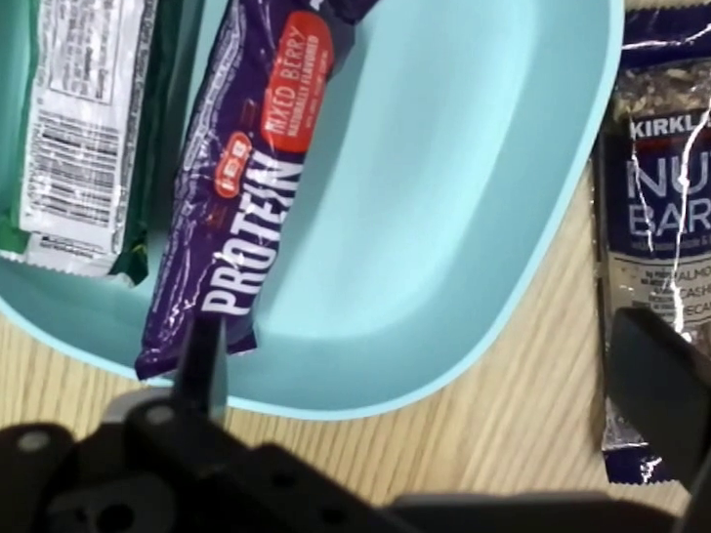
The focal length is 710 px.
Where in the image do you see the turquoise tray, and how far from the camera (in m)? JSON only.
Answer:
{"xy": [433, 209], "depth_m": 0.242}

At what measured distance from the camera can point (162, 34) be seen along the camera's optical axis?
194mm

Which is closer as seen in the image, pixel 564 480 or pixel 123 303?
pixel 123 303

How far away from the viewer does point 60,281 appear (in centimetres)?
23.8

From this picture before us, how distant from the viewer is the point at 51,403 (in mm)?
269

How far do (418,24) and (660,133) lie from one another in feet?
0.256

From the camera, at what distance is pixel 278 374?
24.7 cm

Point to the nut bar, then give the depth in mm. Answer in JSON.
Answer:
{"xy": [674, 180], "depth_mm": 223}

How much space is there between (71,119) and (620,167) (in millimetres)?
164

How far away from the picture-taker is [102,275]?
8.80 inches

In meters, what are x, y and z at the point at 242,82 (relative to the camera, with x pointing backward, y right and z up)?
(-0.184, -0.030, 0.048)

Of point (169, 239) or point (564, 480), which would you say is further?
point (564, 480)

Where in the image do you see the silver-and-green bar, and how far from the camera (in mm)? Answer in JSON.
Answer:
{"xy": [82, 111], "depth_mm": 193}

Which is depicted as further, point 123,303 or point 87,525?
point 123,303

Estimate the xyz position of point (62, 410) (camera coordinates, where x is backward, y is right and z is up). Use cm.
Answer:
(-27.0, -11.5, -5.7)

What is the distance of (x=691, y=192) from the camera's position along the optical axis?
0.736 ft

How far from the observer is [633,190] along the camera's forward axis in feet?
0.749

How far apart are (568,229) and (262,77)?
122mm

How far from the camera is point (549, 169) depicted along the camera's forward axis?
216mm

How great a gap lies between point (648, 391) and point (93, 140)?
6.06 inches

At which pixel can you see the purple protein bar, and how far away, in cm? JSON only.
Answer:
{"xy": [252, 180], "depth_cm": 19.7}
